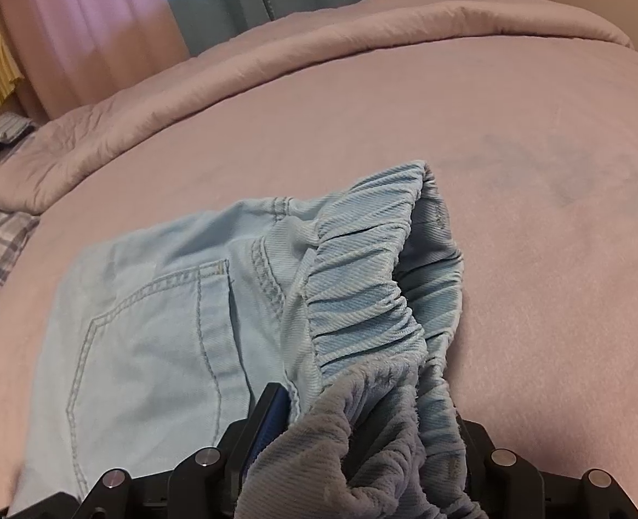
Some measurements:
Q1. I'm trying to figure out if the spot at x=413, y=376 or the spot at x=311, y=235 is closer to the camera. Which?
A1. Comparing the spot at x=413, y=376 and the spot at x=311, y=235, the smaller distance from the camera belongs to the spot at x=413, y=376.

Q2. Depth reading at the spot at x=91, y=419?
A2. The distance from the camera to the spot at x=91, y=419 comes out to 12.9 centimetres.

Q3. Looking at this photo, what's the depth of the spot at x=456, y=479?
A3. Along the camera's viewing axis, the spot at x=456, y=479 is 6.1 centimetres out.

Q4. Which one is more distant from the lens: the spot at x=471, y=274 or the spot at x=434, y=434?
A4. As for the spot at x=471, y=274 and the spot at x=434, y=434, the farther away is the spot at x=471, y=274.

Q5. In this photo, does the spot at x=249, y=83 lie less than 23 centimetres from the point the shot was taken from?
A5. nope

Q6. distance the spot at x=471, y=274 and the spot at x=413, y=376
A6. In the real scene, the spot at x=471, y=274 and the spot at x=413, y=376 are separated by 6.7 centimetres, point to point.

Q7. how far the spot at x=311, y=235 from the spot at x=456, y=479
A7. The segment joining the spot at x=311, y=235 and the spot at x=456, y=479 has a length of 9.7 centimetres.

